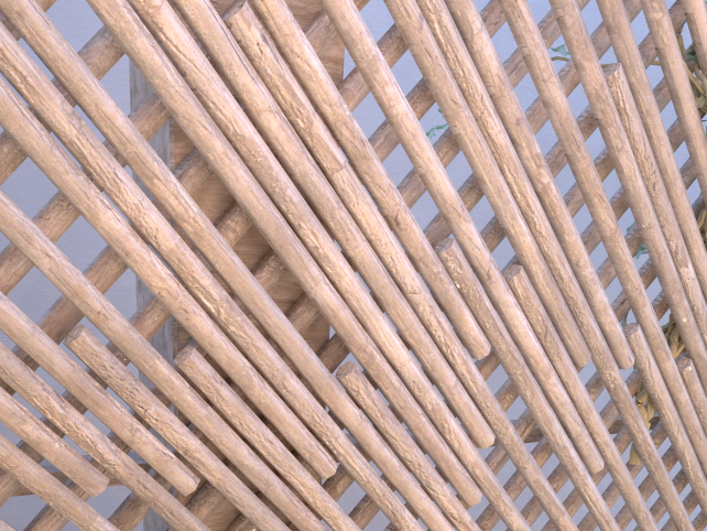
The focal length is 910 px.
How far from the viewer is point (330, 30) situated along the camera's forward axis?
1343 millimetres

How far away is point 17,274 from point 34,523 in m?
0.31

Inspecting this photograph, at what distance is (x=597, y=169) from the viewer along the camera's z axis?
5.43 ft

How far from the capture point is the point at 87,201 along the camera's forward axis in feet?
3.66

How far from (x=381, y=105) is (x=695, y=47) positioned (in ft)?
2.10

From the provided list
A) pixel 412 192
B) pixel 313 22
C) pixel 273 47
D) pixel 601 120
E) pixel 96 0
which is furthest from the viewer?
pixel 601 120

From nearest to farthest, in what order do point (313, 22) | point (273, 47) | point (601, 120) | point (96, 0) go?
1. point (96, 0)
2. point (273, 47)
3. point (313, 22)
4. point (601, 120)

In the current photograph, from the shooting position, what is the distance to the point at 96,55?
1.18 meters

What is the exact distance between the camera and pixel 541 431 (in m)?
1.60

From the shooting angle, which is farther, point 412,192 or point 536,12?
point 536,12

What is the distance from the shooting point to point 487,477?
1.51 metres

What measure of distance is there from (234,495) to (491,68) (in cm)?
69

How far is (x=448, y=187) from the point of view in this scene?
140cm

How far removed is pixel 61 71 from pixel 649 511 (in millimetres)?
1307

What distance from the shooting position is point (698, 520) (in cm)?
200

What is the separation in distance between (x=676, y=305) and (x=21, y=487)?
1185mm

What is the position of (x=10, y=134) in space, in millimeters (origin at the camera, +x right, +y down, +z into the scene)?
(-357, -121, 1085)

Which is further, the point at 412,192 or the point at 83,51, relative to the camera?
the point at 412,192

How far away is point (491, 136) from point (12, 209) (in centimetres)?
68

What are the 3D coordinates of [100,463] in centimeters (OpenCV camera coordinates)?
(-32, 24, 114)

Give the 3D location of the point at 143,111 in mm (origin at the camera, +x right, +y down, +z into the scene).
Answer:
(-243, -163, 1215)

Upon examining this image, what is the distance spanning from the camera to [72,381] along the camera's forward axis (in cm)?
111

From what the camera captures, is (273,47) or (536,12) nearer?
(273,47)
